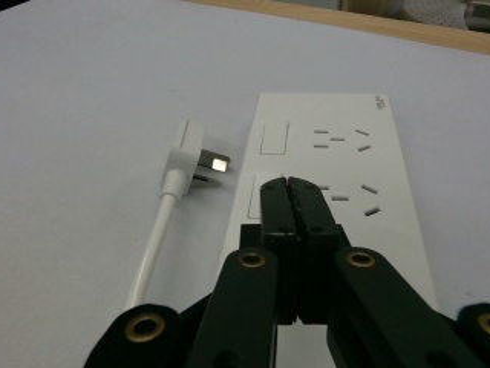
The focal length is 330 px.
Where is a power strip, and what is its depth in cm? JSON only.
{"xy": [322, 141], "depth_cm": 18.6}
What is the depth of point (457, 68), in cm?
27.5
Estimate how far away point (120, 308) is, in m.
0.154
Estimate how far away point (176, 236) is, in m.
0.180
